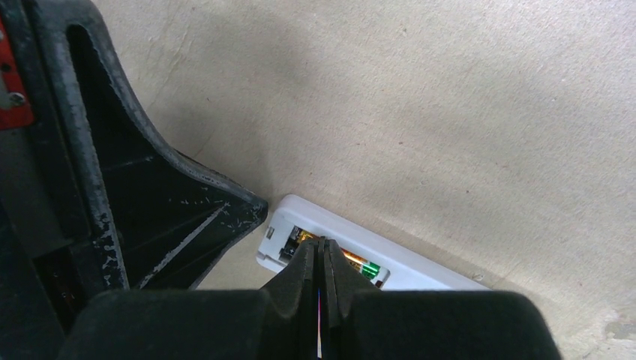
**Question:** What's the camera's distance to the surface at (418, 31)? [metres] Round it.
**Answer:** 0.14 metres.

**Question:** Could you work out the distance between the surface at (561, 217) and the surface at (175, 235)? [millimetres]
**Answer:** 170 millimetres.

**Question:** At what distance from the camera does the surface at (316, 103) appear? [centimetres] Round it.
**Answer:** 15 centimetres.

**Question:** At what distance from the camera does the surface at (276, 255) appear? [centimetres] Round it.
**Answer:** 16 centimetres.

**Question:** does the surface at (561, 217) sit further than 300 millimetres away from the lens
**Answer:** No.

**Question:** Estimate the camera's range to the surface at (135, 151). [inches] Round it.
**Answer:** 3 inches.

